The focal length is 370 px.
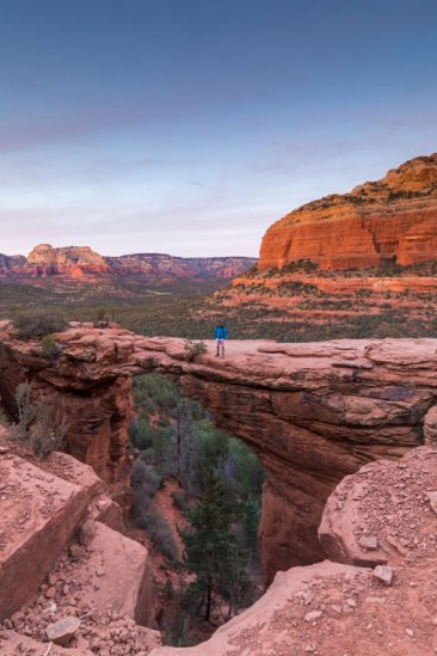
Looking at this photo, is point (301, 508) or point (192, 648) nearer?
point (192, 648)

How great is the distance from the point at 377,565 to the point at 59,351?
35.0ft

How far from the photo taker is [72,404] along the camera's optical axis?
12.1m

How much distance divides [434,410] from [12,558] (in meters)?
8.04

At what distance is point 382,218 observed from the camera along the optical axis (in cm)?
4583

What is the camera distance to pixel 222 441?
19172 mm

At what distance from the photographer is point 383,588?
3398 mm

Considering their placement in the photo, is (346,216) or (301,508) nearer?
(301,508)

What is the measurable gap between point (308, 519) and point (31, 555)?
301 inches

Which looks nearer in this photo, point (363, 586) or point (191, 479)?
point (363, 586)

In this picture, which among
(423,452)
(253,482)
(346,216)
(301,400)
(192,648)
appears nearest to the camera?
(192,648)

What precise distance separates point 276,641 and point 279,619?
22 cm

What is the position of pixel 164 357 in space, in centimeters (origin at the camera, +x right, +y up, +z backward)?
(-173, -95, -1176)

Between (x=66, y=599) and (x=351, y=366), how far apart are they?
7.52m

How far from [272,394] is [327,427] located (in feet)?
5.21

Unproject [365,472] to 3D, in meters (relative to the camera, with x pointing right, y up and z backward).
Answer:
(2.26, -2.21, -5.67)

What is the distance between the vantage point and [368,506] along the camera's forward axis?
4.83 m

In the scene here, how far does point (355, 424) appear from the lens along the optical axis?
29.2ft

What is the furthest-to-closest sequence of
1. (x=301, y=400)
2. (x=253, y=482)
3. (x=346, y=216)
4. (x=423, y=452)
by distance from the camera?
(x=346, y=216), (x=253, y=482), (x=301, y=400), (x=423, y=452)

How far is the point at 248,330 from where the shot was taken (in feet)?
115

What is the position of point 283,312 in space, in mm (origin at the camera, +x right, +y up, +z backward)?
(6917, 1644, -39238)

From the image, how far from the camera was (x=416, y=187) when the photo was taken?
46421mm

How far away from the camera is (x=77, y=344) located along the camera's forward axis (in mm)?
11794
